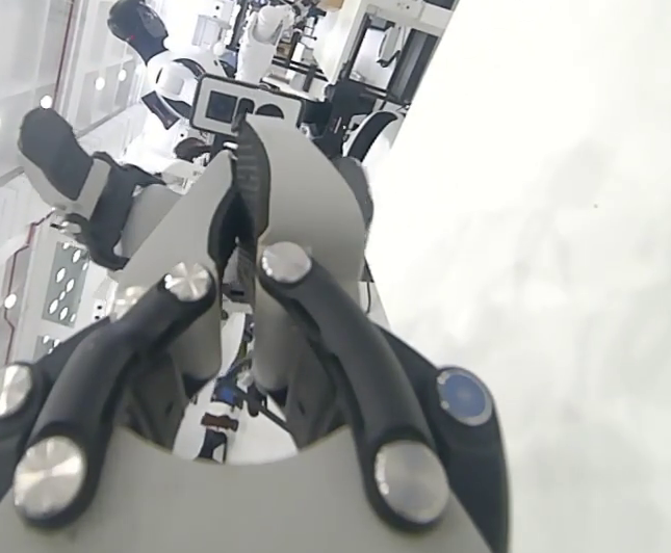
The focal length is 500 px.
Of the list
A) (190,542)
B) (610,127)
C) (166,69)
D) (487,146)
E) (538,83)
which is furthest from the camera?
(166,69)

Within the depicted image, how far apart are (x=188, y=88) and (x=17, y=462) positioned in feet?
5.710

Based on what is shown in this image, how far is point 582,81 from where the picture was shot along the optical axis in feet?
1.007

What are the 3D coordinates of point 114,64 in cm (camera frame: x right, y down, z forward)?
(-268.3, -259.4, 502.6)

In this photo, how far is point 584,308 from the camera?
27.7cm

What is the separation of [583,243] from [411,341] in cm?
18.4

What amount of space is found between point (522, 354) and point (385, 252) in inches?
9.86

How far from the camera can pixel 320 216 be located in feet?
0.333

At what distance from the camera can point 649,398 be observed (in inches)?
9.34

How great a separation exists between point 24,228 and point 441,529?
6.228m

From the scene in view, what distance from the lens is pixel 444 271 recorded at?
16.30 inches

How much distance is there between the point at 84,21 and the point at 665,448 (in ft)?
20.063

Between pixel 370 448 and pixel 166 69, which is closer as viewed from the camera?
pixel 370 448

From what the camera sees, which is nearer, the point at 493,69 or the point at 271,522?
the point at 271,522

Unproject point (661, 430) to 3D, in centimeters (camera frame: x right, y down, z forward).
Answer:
(12.3, 5.4, 23.1)

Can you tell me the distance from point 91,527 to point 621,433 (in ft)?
0.782

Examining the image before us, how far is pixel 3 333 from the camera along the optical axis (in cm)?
546.5

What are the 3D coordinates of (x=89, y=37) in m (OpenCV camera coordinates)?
(-2.901, -2.833, 4.732)

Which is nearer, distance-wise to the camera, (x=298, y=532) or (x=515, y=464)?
(x=298, y=532)

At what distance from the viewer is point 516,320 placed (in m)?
0.322

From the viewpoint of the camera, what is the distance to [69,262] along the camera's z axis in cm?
518.4

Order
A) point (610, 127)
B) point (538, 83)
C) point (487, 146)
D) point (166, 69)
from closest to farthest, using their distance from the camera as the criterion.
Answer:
point (610, 127) → point (538, 83) → point (487, 146) → point (166, 69)

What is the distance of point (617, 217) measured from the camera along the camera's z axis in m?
0.268
